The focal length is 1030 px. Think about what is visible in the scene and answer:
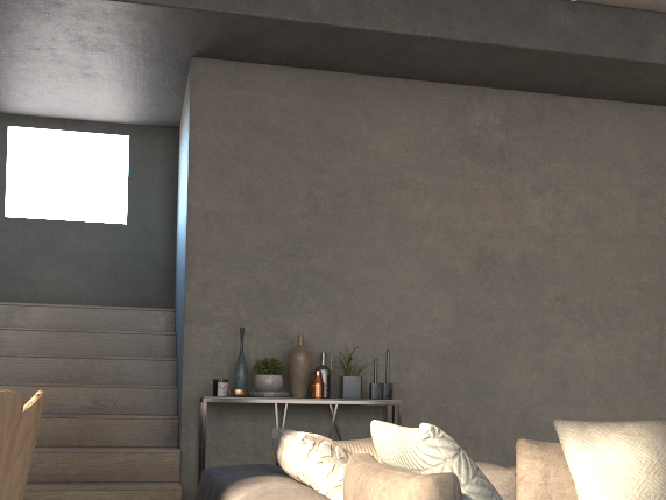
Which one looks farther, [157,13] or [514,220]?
[514,220]

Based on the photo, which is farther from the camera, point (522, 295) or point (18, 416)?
point (522, 295)

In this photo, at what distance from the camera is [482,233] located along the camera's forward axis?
6.30m

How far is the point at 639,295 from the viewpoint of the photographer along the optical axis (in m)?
6.44

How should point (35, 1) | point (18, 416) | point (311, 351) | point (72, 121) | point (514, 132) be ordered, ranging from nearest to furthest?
point (18, 416) < point (35, 1) < point (311, 351) < point (514, 132) < point (72, 121)

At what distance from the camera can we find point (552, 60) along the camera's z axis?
5.87 meters

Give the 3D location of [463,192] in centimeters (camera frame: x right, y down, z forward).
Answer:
(80, -35, 631)

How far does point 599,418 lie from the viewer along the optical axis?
6.28 m

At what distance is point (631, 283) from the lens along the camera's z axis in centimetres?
644

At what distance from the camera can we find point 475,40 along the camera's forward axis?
222 inches

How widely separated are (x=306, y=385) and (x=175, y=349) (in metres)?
1.46

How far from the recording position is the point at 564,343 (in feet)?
20.7

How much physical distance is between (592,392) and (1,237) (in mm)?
4172

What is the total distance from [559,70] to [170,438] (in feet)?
10.3

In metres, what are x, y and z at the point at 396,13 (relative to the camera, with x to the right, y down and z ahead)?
(0.34, -1.24, 5.58)

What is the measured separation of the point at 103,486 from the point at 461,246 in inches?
98.5

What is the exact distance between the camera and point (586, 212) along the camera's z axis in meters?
6.45

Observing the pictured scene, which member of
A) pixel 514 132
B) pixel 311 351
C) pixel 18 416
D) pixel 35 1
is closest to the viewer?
pixel 18 416

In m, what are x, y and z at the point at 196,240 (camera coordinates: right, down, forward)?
(-0.77, -0.05, 5.97)

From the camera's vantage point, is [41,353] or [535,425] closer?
[535,425]

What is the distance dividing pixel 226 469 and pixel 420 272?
9.83ft

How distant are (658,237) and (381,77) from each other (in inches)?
80.3

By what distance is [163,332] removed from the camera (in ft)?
22.8
